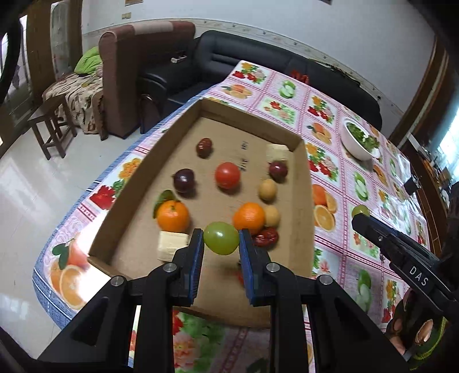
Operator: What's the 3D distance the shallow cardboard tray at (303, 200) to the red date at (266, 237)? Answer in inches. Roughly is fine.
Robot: 3 in
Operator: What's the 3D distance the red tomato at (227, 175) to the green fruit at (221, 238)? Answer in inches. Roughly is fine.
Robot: 4 in
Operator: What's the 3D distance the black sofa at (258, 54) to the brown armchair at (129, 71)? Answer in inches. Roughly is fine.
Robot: 39 in
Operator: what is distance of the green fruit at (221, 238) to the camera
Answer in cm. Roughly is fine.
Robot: 11 cm
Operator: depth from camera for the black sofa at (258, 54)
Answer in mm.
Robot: 1116 mm
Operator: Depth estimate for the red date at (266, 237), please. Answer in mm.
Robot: 180 mm
